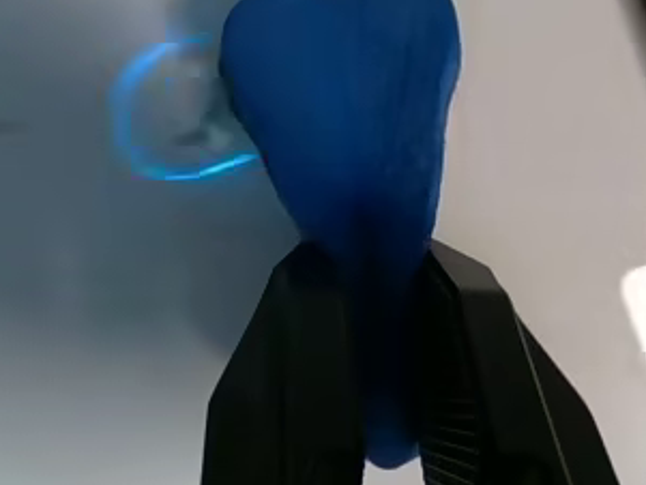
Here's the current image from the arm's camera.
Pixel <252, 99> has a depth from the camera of 0.126 m.
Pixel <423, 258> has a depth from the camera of 0.136 m.
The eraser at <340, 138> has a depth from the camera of 0.130 m.
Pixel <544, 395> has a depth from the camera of 0.102 m.
